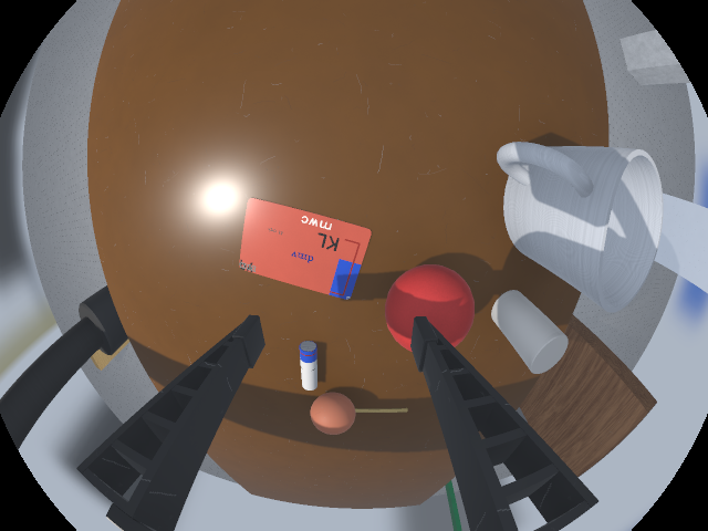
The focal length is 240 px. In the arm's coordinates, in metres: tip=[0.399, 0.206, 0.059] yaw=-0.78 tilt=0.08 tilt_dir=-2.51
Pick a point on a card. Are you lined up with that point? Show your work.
Card: at (302, 248)
Spot straight below the gripper: (342, 285)
Error right in the image ≈ -0.027 m
Error up in the image ≈ 0.027 m
Image right, in the arm's axes = (cos(yaw), sin(yaw)) = (cos(-0.78), sin(-0.78)) = (0.711, -0.703)
Image up, in the arm's axes = (-sin(yaw), cos(yaw)) = (0.703, 0.711)
Move = error right * image right + error up * image up = -0.027 * (0.711, -0.703) + 0.027 * (0.703, 0.711) = (0.000, 0.038) m
Goal = tip + move = (0.399, 0.206) + (0.000, 0.038) = (0.399, 0.244) m
Distance to move = sqrt(0.000^2 + 0.038^2) = 0.038 m
Lined up (within 0.02 m)? 0.038 >= 0.02, so no
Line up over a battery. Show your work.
Battery: at (309, 364)
Spot straight below the gripper: (342, 285)
Error right in the image ≈ -0.029 m
Error up in the image ≈ -0.066 m
Image right, in the arm's axes = (cos(yaw), sin(yaw)) = (cos(-0.78), sin(-0.78)) = (0.711, -0.703)
Image up, in the arm's axes = (-sin(yaw), cos(yaw)) = (0.703, 0.711)
Move = error right * image right + error up * image up = -0.029 * (0.711, -0.703) + (-0.066) * (0.703, 0.711) = (-0.067, -0.027) m
Goal = tip + move = (0.399, 0.206) + (-0.067, -0.027) = (0.332, 0.179) m
Distance to move = sqrt((-0.067)^2 + (-0.027)^2) = 0.072 m
Lined up before moving (within 0.02 m)? 0.072 >= 0.02, so no
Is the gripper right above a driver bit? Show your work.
Driver bit: at (381, 409)
Spot straight below the gripper: (342, 285)
Error right in the image ≈ 0.036 m
Error up in the image ≈ -0.149 m
Image right, in the arm's axes = (cos(yaw), sin(yaw)) = (cos(-0.78), sin(-0.78)) = (0.711, -0.703)
Image up, in the arm's axes = (-sin(yaw), cos(yaw)) = (0.703, 0.711)
Move = error right * image right + error up * image up = 0.036 * (0.711, -0.703) + (-0.149) * (0.703, 0.711) = (-0.079, -0.131) m
Goal = tip + move = (0.399, 0.206) + (-0.079, -0.131) = (0.320, 0.075) m
Distance to move = sqrt((-0.079)^2 + (-0.131)^2) = 0.153 m
Lined up (within 0.02 m)? 0.153 >= 0.02, so no
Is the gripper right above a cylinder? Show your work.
Cylinder: at (529, 331)
Spot straight below the gripper: (342, 285)
Error right in the image ≈ 0.126 m
Error up in the image ≈ -0.014 m
Image right, in the arm's axes = (cos(yaw), sin(yaw)) = (cos(-0.78), sin(-0.78)) = (0.711, -0.703)
Image up, in the arm's axes = (-sin(yaw), cos(yaw)) = (0.703, 0.711)
Move = error right * image right + error up * image up = 0.126 * (0.711, -0.703) + (-0.014) * (0.703, 0.711) = (0.080, -0.099) m
Goal = tip + move = (0.399, 0.206) + (0.080, -0.099) = (0.479, 0.107) m
Distance to move = sqrt(0.080^2 + (-0.099)^2) = 0.127 m
Lined up (within 0.02 m)? 0.127 >= 0.02, so no
